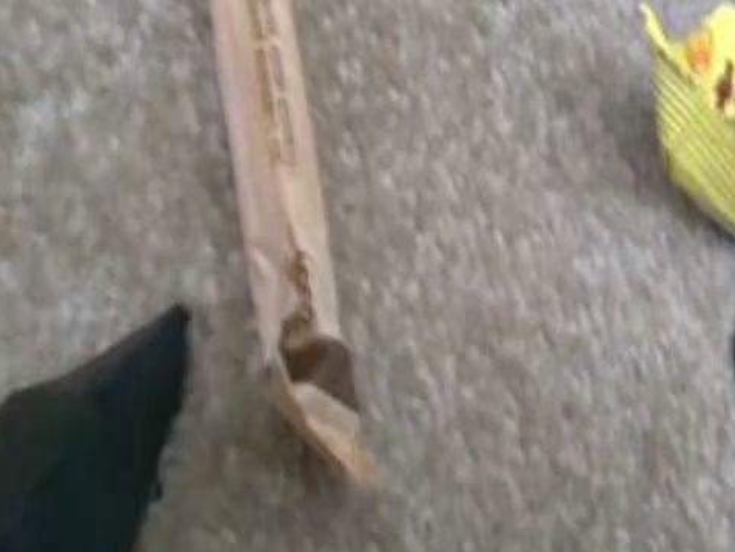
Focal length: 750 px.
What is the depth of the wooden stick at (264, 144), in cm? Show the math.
Actual span ~ 1.7 cm
Edges: (230, 150), (313, 136)
Span in the image = sqrt((313 - 230)**2 + (150 - 136)**2) = 84 px
Distance = focal length * actual span / span in the image = 750 * 1.7 / 84 = 15.2 cm
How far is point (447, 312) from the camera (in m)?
0.157
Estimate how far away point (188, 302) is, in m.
0.136
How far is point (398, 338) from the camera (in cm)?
15.0
